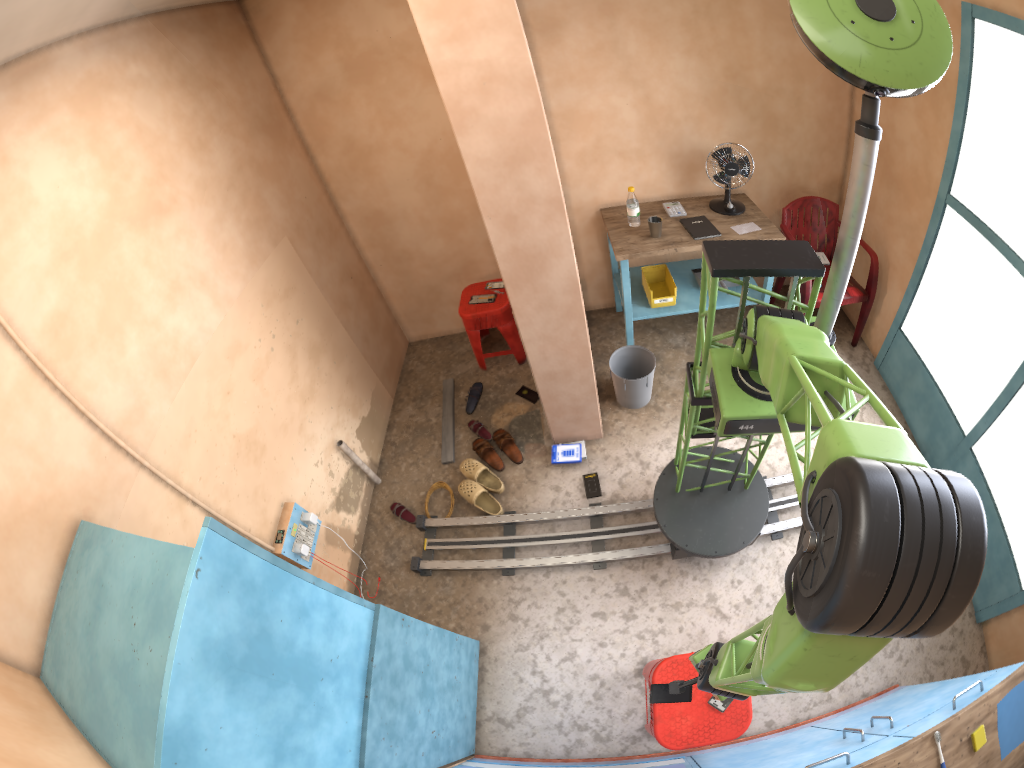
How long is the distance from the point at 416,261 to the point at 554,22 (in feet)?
5.321

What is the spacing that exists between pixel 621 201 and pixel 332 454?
2.066 metres

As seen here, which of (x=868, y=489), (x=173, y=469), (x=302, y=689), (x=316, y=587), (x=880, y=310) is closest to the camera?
(x=868, y=489)

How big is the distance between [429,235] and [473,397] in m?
1.014

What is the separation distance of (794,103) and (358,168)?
246.6cm

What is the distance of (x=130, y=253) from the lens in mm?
892

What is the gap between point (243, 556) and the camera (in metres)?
0.596

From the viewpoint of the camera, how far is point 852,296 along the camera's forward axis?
1749 mm

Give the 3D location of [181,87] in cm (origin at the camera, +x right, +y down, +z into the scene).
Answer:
(-131.8, -118.2, 98.1)

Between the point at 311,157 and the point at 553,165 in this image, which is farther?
the point at 311,157

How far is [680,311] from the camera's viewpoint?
83.34 inches

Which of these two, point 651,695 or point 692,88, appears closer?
point 651,695

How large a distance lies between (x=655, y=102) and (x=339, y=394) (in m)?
2.242

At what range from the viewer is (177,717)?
13.19 inches

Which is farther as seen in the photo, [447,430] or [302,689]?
[447,430]

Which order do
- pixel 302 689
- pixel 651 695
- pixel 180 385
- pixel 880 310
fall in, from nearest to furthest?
pixel 302 689
pixel 651 695
pixel 180 385
pixel 880 310

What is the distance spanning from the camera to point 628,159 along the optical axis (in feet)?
6.406

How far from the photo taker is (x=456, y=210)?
7.318 feet

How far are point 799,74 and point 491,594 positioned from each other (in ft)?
10.105

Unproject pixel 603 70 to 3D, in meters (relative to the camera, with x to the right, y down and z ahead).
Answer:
(0.444, -1.520, 1.590)

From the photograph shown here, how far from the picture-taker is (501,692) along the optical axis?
1.409 metres

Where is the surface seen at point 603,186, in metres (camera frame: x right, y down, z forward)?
(0.505, -1.090, 2.088)

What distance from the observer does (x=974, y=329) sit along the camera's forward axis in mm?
1010
